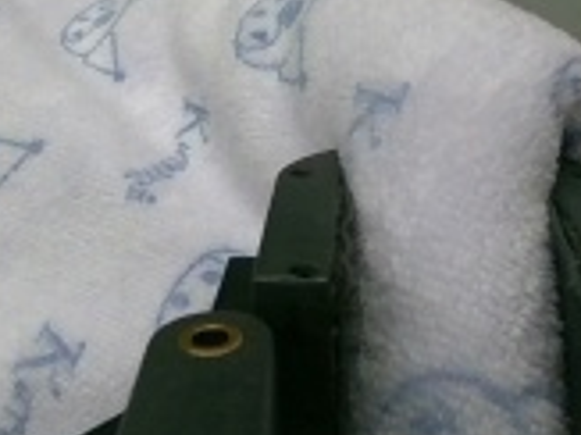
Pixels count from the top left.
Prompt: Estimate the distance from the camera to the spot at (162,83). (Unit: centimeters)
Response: 14.0

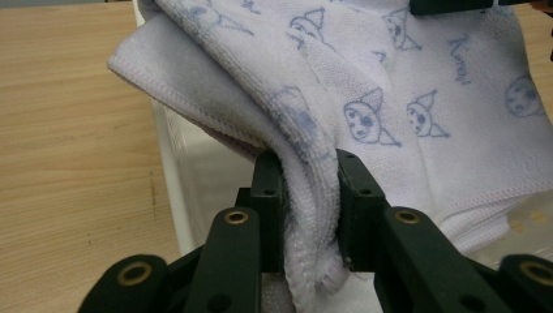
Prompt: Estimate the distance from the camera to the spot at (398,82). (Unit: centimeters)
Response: 15.5

